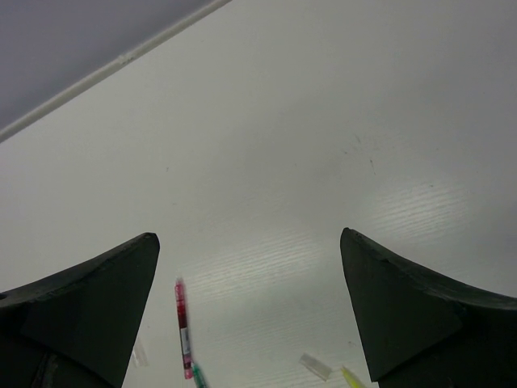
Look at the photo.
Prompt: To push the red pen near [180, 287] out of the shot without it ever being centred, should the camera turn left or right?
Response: right

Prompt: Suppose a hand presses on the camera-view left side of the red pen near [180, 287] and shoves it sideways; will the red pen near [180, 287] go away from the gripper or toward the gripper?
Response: toward the gripper

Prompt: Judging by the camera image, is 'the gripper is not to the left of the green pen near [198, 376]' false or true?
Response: true

